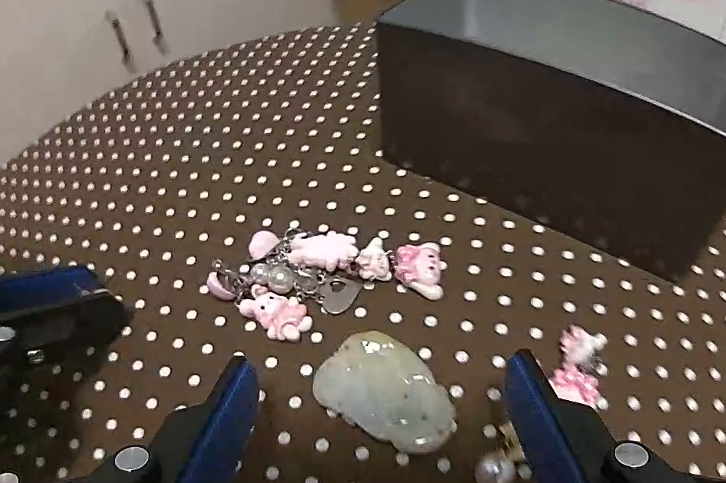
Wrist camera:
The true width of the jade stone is 2.7 centimetres.
